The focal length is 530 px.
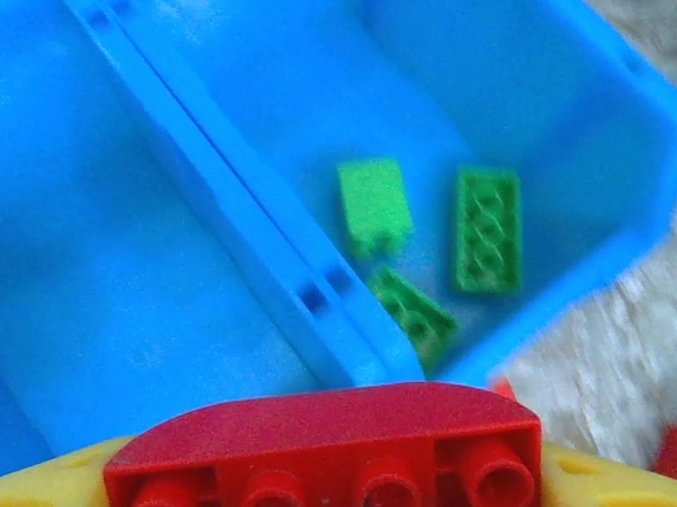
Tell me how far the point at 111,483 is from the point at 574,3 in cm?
23.0

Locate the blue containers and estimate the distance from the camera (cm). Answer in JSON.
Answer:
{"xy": [224, 206], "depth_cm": 17.9}

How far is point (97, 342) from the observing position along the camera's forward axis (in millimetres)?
268

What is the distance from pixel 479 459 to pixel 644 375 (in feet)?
0.844

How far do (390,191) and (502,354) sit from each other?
96mm

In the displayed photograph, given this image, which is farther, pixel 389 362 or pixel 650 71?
pixel 650 71

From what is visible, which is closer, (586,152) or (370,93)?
(586,152)

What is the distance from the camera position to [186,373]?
0.871 feet

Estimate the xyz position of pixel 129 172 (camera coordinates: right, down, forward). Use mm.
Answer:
(-118, -46, 296)

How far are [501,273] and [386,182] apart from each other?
0.247 feet

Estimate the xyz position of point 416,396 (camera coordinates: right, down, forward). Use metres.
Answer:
(0.013, 0.024, 0.089)

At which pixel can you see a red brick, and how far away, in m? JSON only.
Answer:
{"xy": [329, 475], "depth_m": 0.074}

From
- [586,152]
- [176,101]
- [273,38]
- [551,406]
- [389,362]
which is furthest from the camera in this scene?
[273,38]

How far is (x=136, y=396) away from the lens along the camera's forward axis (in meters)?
0.261

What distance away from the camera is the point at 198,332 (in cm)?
27.2

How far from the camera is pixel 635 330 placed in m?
0.290

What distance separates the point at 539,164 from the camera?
0.907ft

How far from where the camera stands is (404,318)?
26.0 centimetres

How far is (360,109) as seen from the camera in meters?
0.316
